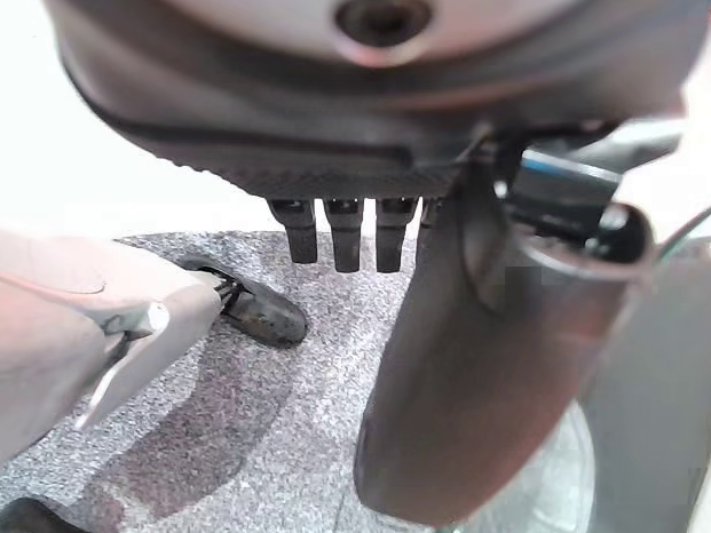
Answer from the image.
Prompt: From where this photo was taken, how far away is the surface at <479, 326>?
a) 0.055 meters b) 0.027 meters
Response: a)

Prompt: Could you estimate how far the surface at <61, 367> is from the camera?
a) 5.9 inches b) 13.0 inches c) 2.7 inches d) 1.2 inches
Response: a)

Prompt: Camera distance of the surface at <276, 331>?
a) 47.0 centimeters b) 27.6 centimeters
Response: a)

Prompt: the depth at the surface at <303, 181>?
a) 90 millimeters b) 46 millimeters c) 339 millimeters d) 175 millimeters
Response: a)

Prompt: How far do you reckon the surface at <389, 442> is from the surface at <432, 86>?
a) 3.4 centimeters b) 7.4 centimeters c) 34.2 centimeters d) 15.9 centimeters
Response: b)

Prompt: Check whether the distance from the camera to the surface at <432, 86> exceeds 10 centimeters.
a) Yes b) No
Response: b)

